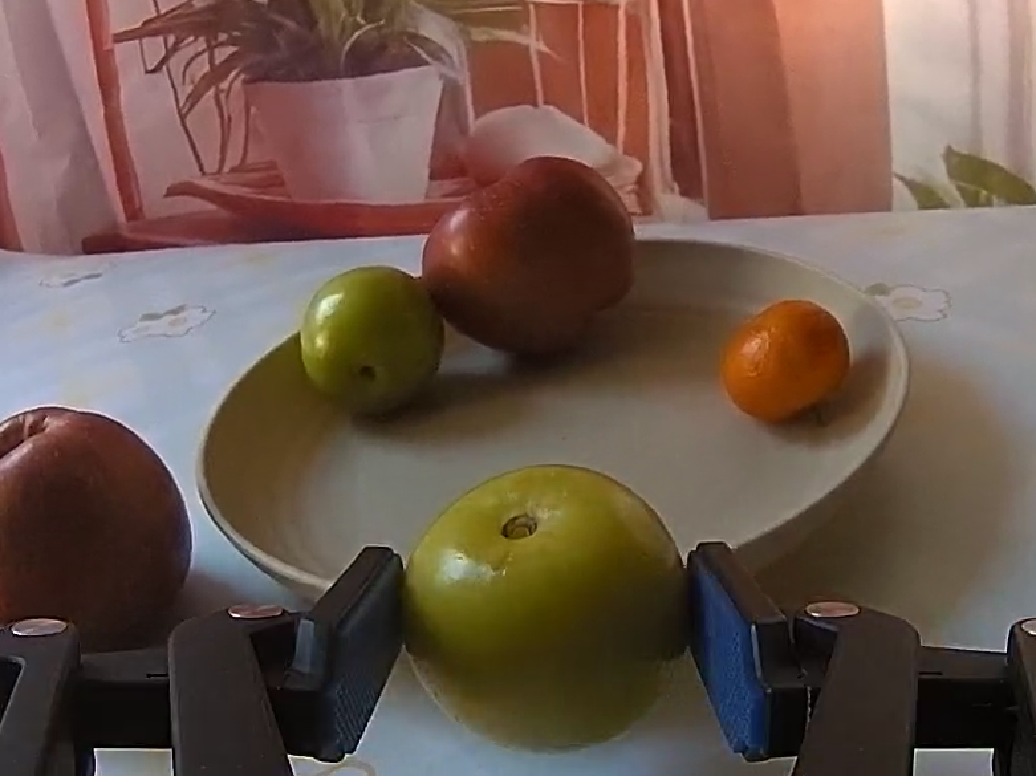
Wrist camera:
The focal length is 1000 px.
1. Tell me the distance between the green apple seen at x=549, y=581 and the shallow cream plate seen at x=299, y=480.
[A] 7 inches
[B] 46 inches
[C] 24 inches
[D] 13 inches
A
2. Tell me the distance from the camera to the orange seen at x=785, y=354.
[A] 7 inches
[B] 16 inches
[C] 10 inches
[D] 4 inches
C
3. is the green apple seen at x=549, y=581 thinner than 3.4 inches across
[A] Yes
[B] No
A
